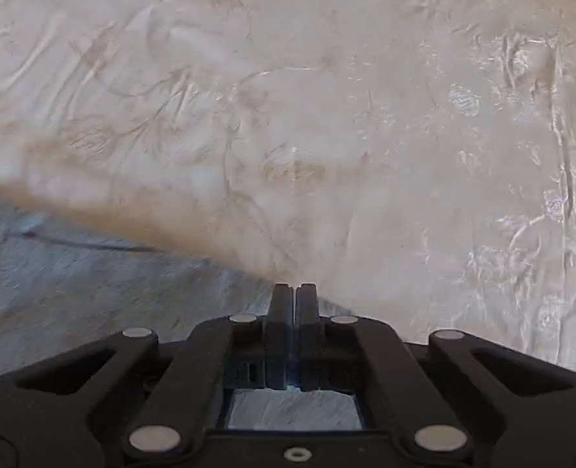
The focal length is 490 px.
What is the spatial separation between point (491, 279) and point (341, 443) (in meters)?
0.487

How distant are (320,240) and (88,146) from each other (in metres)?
0.211

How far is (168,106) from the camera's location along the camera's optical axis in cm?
40.2

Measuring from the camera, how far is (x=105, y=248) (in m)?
0.324

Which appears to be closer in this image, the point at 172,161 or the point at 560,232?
the point at 172,161

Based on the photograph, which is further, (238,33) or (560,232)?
(560,232)

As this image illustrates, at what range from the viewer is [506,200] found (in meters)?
0.560

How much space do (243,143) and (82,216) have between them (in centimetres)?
15.7

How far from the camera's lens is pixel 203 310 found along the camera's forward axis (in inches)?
13.55

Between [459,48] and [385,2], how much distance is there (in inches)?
5.29

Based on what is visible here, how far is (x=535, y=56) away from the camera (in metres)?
0.761

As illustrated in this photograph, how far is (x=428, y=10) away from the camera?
650 mm

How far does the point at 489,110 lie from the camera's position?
0.618 meters

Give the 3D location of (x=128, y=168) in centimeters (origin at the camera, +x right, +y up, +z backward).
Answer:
(-12.7, 5.0, -36.8)

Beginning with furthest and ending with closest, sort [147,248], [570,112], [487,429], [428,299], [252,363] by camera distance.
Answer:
1. [570,112]
2. [428,299]
3. [147,248]
4. [252,363]
5. [487,429]

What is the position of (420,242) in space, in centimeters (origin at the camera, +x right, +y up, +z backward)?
(13.2, -1.0, -47.2)

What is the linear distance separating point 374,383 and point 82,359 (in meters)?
0.056

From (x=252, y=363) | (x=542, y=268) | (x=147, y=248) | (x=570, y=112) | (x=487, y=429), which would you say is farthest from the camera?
(x=570, y=112)

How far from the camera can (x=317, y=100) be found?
0.481 m

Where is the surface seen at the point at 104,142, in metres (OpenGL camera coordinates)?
(-0.148, 0.071, -0.365)

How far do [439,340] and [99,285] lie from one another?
270mm

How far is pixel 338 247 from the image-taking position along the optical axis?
0.427 meters

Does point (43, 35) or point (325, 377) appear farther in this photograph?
point (43, 35)
